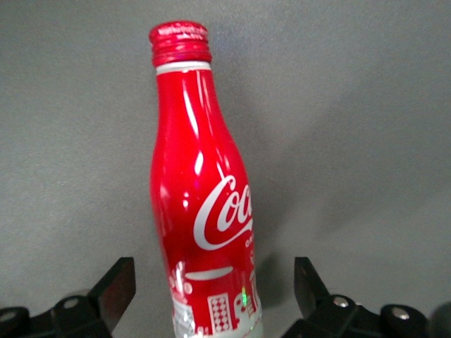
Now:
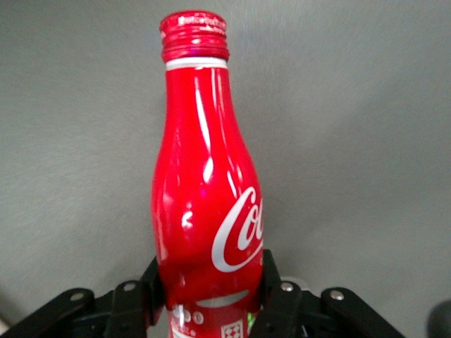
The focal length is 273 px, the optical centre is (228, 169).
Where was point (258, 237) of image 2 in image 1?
[242, 221]
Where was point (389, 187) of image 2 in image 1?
[395, 156]
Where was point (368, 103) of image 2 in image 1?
[366, 62]
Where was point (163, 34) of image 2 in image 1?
moved
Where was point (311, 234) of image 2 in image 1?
[311, 214]
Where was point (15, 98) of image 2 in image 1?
out of view
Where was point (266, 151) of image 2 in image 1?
[254, 125]
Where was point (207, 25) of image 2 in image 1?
moved
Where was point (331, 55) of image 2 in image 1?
[320, 10]
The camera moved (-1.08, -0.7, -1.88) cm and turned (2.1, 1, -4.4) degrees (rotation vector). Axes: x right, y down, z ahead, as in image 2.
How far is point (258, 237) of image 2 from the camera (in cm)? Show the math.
Match in image 1: (242, 221)
Lens distortion: small
Without the rotation = (242, 221) rotated by (-2.1, -1, 4.4) degrees = (233, 232)
Shift in x = 233 − 258 = -25 px
Pixels from centre = 233 − 228 = 5 px
Depth = (focal length × move right − pixels from centre × move ahead) ÷ shift = (273 × (-1.08) − 5 × (-1.88)) ÷ (-25) = (-294.84 − (-9.4)) ÷ (-25) = -285.44 ÷ (-25) = 11.4 cm
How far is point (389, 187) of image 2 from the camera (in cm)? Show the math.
Match in image 1: (395, 156)
Lens distortion: small
Without the rotation = (395, 156) rotated by (-2.1, -1, 4.4) degrees = (389, 179)
Shift in y = 179 − 187 = -8 px, too small to triangulate
Depth by eye ≈ 19.5 cm
